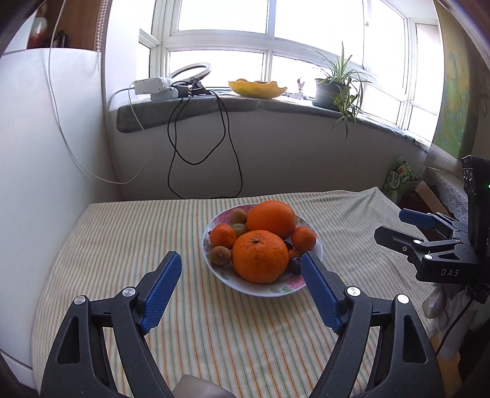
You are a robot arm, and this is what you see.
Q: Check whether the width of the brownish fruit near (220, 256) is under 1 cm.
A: No
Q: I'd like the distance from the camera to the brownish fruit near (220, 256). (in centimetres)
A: About 22.3 cm
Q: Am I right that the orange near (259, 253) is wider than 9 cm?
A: No
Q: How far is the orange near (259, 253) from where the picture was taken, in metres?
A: About 0.213 m
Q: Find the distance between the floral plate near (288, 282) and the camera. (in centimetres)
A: About 22.3 cm
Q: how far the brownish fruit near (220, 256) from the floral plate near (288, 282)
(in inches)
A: About 3.7 in
